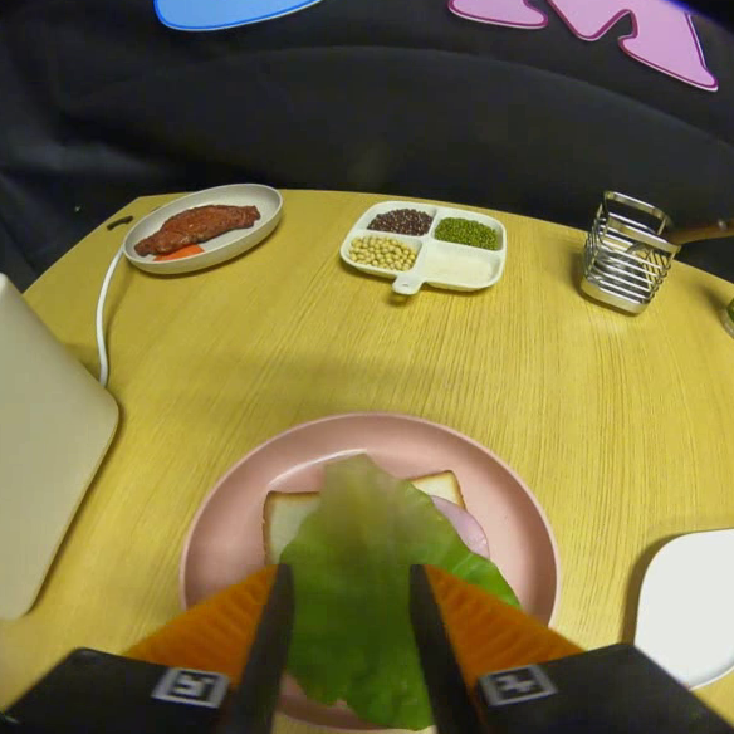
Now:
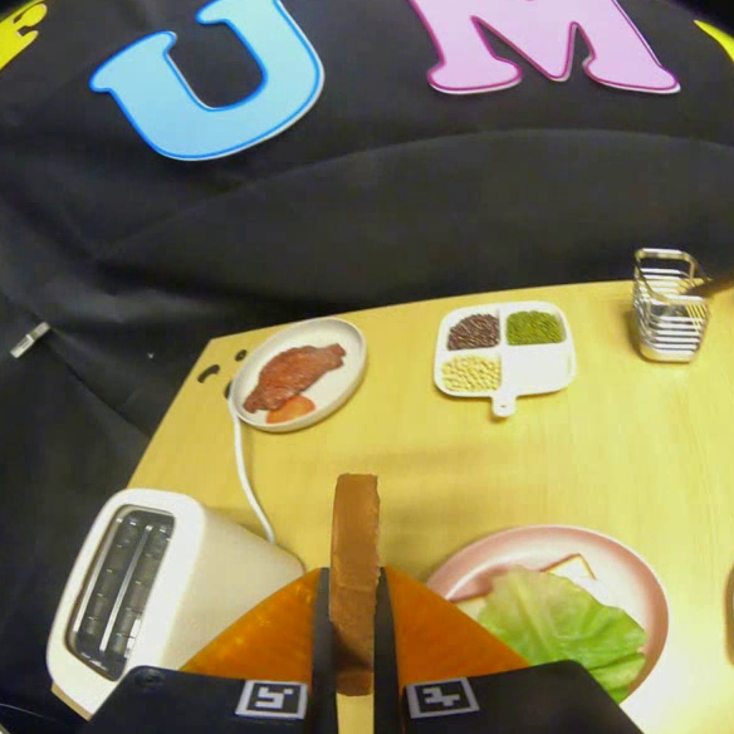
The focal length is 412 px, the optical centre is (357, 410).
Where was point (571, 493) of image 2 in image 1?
[457, 395]
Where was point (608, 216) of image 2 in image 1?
[586, 166]
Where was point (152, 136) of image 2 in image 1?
[162, 6]
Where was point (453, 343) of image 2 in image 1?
[374, 225]
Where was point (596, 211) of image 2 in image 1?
[578, 155]
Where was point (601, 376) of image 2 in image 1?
[528, 295]
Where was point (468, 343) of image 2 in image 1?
[390, 228]
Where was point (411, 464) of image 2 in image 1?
[282, 327]
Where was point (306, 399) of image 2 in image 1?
[199, 248]
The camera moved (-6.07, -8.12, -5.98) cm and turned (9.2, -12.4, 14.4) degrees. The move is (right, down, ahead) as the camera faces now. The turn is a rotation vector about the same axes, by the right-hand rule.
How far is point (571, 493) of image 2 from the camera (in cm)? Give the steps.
Match in image 1: (457, 395)
Lens distortion: too large to triangulate
Depth by eye ~ 33.9 cm
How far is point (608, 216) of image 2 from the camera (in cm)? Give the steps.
Match in image 1: (586, 166)
Lens distortion: too large to triangulate
Depth by eye ~ 46.0 cm
